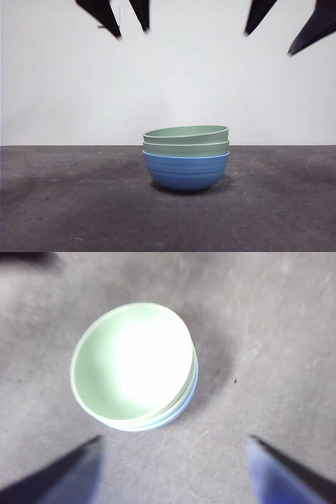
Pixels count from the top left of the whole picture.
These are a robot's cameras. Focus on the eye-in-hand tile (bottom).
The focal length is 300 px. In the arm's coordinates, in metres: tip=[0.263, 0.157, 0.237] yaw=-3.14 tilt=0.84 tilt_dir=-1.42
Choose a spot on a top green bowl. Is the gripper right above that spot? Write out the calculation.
Top green bowl: at (132, 363)
Going straight down, the gripper lands at: (207, 496)
Error right in the picture: about -0.087 m
Error up in the picture: about 0.155 m
Picture right, in the arm's axes = (cos(yaw), sin(yaw)) = (cos(-3.14), sin(-3.14)) = (-1.000, -0.002)
Picture up, in the arm's axes = (-sin(yaw), cos(yaw)) = (0.002, -1.000)
Move = error right * picture right + error up * picture up = -0.087 * (-1.000, -0.002) + 0.155 * (0.002, -1.000) = (0.087, -0.155) m
Goal = tip + move = (0.263, 0.157) + (0.087, -0.155) = (0.350, 0.002) m
Distance to move = sqrt(0.087^2 + (-0.155)^2) = 0.178 m
Lined up (within 0.02 m)? 0.178 >= 0.02, so no
